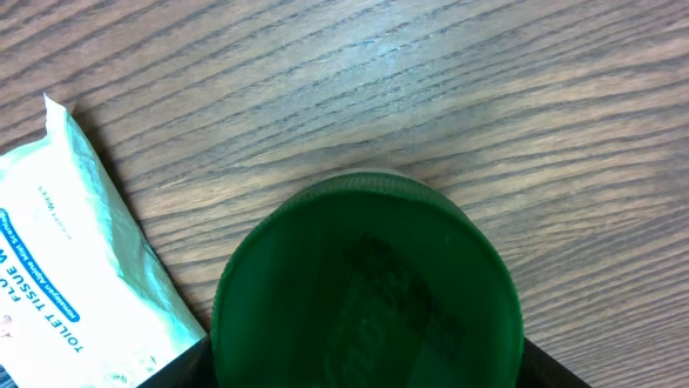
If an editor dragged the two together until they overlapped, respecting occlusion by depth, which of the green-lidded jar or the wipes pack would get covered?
the wipes pack
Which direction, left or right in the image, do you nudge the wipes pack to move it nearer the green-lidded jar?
right
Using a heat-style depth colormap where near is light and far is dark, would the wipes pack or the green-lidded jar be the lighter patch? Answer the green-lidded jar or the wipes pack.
the green-lidded jar
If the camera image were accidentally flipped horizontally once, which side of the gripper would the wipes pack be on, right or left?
right
